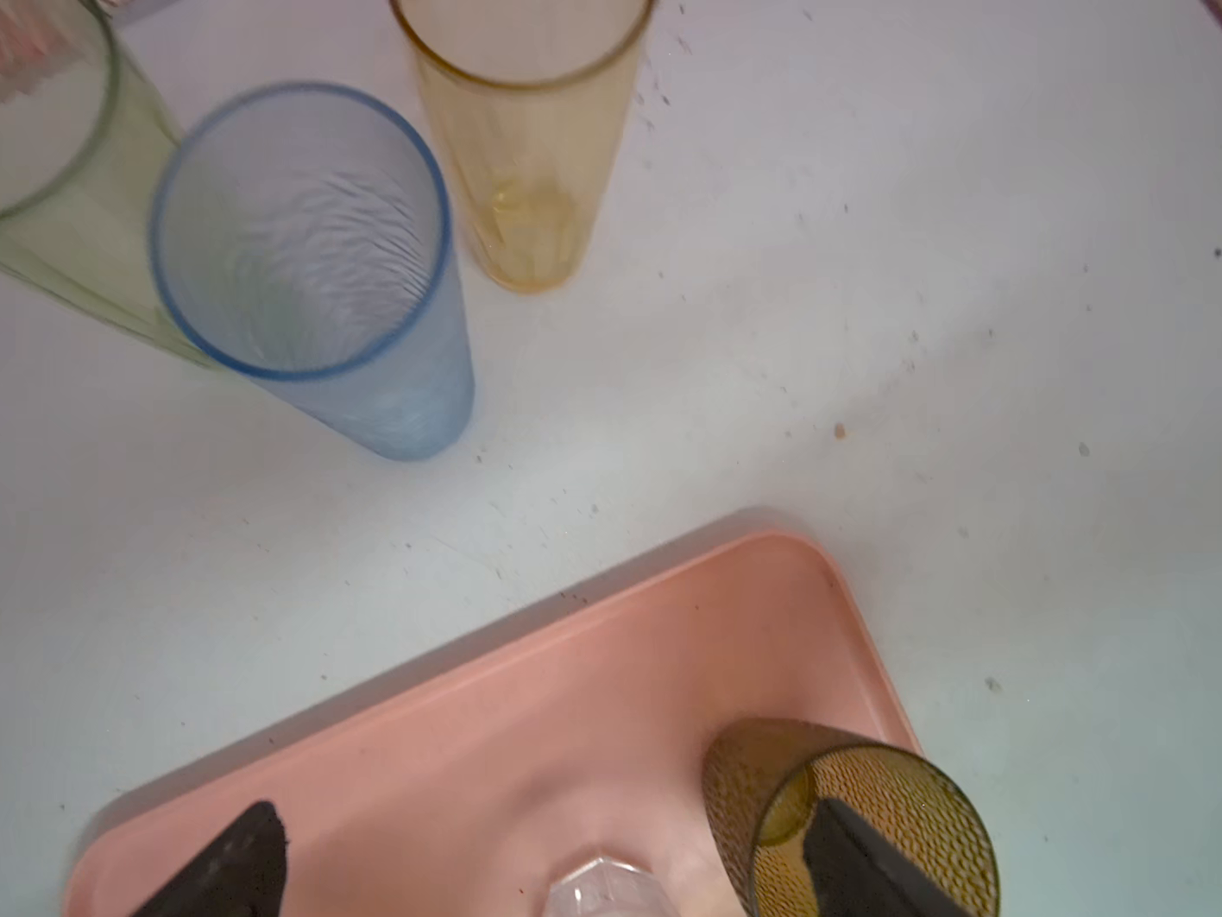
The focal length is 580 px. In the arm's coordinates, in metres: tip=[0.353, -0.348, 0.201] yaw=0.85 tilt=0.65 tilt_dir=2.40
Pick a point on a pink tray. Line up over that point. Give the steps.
Pink tray: at (525, 764)
Spot straight below the gripper: (531, 700)
Offset right in the image ≈ -0.002 m
Offset up in the image ≈ -0.027 m
Image right, in the arm's axes = (cos(yaw), sin(yaw)) = (cos(0.85), sin(0.85)) = (0.660, 0.751)
Image up, in the arm's axes = (-sin(yaw), cos(yaw)) = (-0.751, 0.660)
Move = offset right × image right + offset up × image up = -0.002 × (0.660, 0.751) + (-0.027) × (-0.751, 0.660) = (0.019, -0.019) m
New position = tip + move = (0.353, -0.348) + (0.019, -0.019) = (0.372, -0.367) m
Distance to move = √(0.019² + (-0.019)²) = 0.027 m
Already lined up (within 0.02 m)? 0.027 ≥ 0.02, so no
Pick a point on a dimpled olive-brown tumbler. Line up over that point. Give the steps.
Dimpled olive-brown tumbler: at (778, 764)
Spot straight below the gripper: (531, 700)
Offset right in the image ≈ 0.082 m
Offset up in the image ≈ -0.010 m
Image right, in the arm's axes = (cos(yaw), sin(yaw)) = (cos(0.85), sin(0.85)) = (0.660, 0.751)
Image up, in the arm's axes = (-sin(yaw), cos(yaw)) = (-0.751, 0.660)
Move = offset right × image right + offset up × image up = 0.082 × (0.660, 0.751) + (-0.010) × (-0.751, 0.660) = (0.062, 0.055) m
New position = tip + move = (0.353, -0.348) + (0.062, 0.055) = (0.415, -0.293) m
Distance to move = √(0.062² + 0.055²) = 0.083 m
Already lined up (within 0.02 m)? 0.083 ≥ 0.02, so no
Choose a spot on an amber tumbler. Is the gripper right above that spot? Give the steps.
Amber tumbler: at (537, 98)
Spot straight below the gripper: (531, 700)
Offset right in the image ≈ 0.000 m
Offset up in the image ≈ 0.171 m
Image right, in the arm's axes = (cos(yaw), sin(yaw)) = (cos(0.85), sin(0.85)) = (0.660, 0.751)
Image up, in the arm's axes = (-sin(yaw), cos(yaw)) = (-0.751, 0.660)
Move = offset right × image right + offset up × image up = 0.000 × (0.660, 0.751) + 0.171 × (-0.751, 0.660) = (-0.128, 0.113) m
New position = tip + move = (0.353, -0.348) + (-0.128, 0.113) = (0.225, -0.235) m
Distance to move = √((-0.128)² + 0.113²) = 0.171 m
Lined up (within 0.02 m)? 0.171 ≥ 0.02, so no
